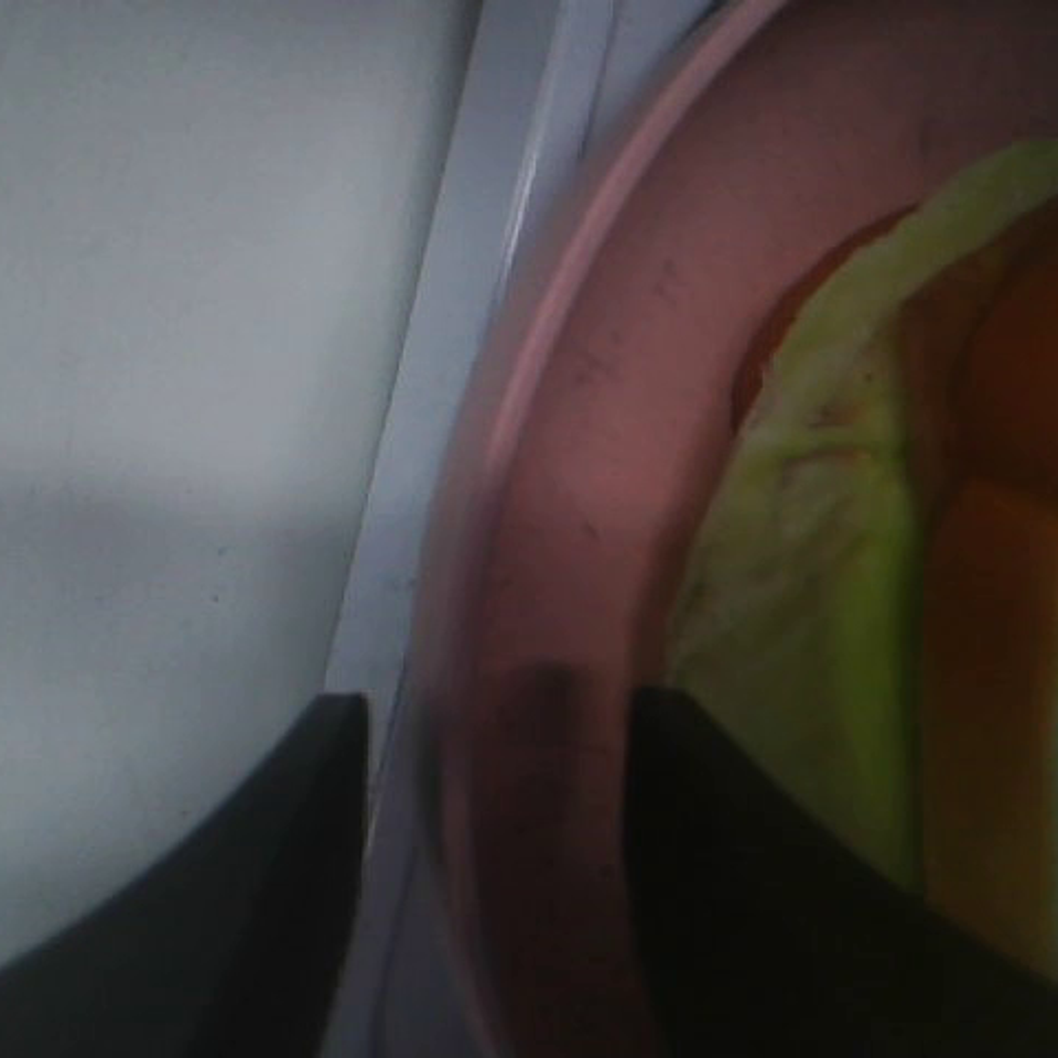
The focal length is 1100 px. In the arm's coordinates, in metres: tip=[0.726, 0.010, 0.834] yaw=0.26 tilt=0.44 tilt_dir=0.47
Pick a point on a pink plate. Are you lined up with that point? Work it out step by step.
Pink plate: pixel (805, 120)
Where the gripper would land: (367, 630)
Error right in the picture ≈ 0.052 m
Error up in the picture ≈ 0.070 m
Picture right, in the arm's axes = (cos(yaw), sin(yaw)) = (cos(0.26), sin(0.26)) = (0.966, 0.257)
Picture up, in the arm's axes = (-sin(yaw), cos(yaw)) = (-0.257, 0.966)
Move = error right * picture right + error up * picture up = 0.052 * (0.966, 0.257) + 0.070 * (-0.257, 0.966) = (0.032, 0.081) m
Goal = tip + move = (0.726, 0.010) + (0.032, 0.081) = (0.758, 0.091) m
Length of the move = sqrt(0.032^2 + 0.081^2) = 0.087 m
Lined up (within 0.02 m)? 0.087 >= 0.02, so no
